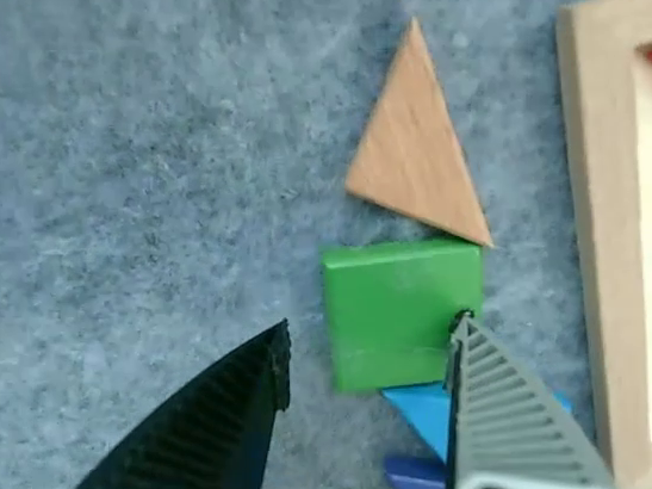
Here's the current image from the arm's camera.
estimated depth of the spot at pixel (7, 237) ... 12.2 centimeters.
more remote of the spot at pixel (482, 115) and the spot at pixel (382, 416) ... The spot at pixel (382, 416).
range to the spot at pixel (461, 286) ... 11.8 centimeters.
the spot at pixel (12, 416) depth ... 14.2 centimeters.
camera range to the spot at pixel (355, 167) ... 10.8 centimeters.
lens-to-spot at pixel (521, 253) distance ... 12.3 centimeters.
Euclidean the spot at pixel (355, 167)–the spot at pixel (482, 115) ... 2.9 centimeters.
